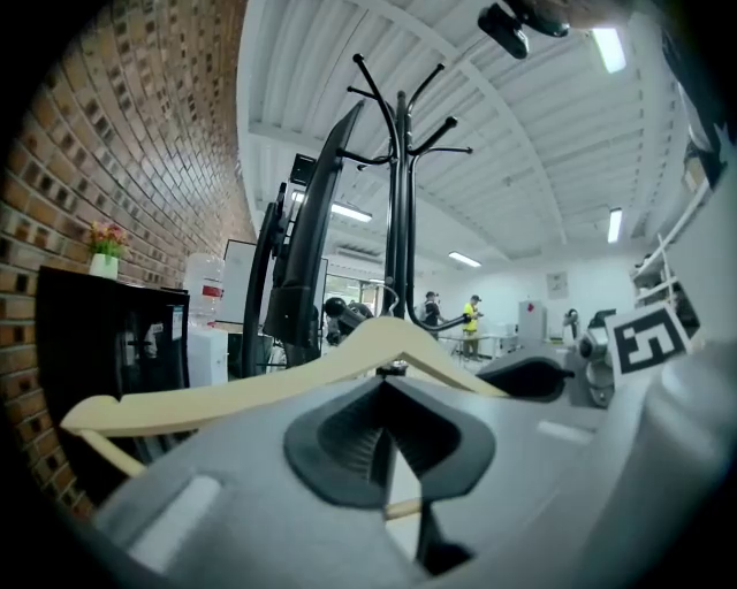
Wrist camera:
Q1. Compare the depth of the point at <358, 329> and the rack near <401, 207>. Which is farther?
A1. The rack near <401, 207>.

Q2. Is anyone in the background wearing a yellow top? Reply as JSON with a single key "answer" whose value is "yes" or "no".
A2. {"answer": "yes"}

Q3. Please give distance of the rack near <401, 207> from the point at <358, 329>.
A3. 22.2 cm.

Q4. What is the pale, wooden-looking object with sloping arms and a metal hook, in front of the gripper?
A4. A clothes hanger

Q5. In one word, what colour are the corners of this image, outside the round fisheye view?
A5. Black

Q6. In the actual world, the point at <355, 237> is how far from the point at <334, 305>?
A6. 359.4 cm.

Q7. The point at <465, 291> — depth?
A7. 446.7 cm.

